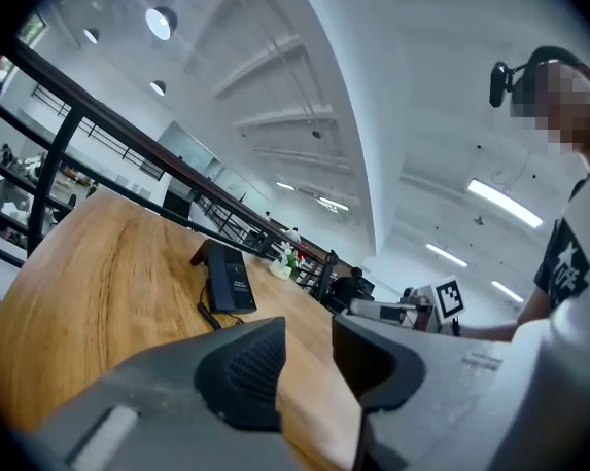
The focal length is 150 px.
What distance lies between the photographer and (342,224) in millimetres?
5359

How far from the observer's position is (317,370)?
28.2 centimetres

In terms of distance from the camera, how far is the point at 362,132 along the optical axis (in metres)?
1.22

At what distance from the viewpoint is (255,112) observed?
142.43 inches

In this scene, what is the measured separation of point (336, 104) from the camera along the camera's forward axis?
1.04 metres

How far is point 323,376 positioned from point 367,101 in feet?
6.02

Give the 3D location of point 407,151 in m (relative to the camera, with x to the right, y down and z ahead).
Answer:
(1.974, -1.503, 2.181)

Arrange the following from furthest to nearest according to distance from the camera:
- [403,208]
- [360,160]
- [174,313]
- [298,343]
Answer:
[403,208], [360,160], [298,343], [174,313]

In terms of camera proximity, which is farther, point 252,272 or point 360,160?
point 360,160

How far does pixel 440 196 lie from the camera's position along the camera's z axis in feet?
7.68

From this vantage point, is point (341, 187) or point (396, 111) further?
point (341, 187)

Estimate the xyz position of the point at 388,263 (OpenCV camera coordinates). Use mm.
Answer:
(2844, 867, 4238)

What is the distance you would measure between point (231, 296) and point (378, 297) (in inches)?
187.31

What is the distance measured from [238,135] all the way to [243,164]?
1135mm

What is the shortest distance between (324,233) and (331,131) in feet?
11.13

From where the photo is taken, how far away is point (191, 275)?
13.82 inches

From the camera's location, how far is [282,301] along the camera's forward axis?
1.855 feet
